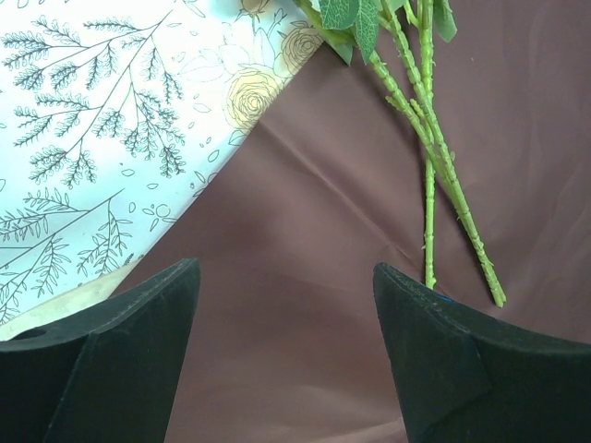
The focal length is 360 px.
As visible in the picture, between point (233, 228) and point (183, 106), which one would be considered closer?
point (183, 106)

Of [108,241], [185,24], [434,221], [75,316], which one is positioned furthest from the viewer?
[434,221]

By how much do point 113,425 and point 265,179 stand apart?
16.0 centimetres

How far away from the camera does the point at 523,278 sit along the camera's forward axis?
0.916ft

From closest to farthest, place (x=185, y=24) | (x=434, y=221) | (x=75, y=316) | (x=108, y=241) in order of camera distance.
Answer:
(x=75, y=316)
(x=185, y=24)
(x=108, y=241)
(x=434, y=221)

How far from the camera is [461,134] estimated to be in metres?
0.239

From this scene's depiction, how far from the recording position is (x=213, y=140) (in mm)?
212

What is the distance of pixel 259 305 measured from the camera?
24.3cm

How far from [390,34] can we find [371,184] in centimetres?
9.0

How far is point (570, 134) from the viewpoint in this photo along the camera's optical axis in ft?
0.835

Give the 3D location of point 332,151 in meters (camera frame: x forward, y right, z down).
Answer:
(0.224, 0.028, -0.045)

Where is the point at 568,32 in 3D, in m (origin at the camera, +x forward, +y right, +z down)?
(0.234, 0.183, -0.125)

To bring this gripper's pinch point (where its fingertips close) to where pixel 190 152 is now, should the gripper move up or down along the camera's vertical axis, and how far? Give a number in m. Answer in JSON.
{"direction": "up", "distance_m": 0.060}

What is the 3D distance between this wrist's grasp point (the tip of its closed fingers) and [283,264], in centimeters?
8.8

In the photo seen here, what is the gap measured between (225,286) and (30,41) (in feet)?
0.558

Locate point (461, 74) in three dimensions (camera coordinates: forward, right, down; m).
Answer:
(0.228, 0.110, -0.096)

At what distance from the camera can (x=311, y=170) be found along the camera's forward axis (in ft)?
0.736

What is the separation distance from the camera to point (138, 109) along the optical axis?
20.0 cm

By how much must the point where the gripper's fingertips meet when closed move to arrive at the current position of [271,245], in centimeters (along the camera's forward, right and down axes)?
(8.3, -0.9, -0.5)

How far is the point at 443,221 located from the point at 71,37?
0.818ft

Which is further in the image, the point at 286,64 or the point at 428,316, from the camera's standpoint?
the point at 286,64

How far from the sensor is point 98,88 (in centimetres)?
19.4

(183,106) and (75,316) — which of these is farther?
(183,106)

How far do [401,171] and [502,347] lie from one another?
0.613 feet

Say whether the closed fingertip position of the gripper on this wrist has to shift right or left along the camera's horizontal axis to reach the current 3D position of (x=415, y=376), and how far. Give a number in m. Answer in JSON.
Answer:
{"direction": "right", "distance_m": 0.037}

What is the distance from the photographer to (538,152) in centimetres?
25.4

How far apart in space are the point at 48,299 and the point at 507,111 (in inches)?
12.56
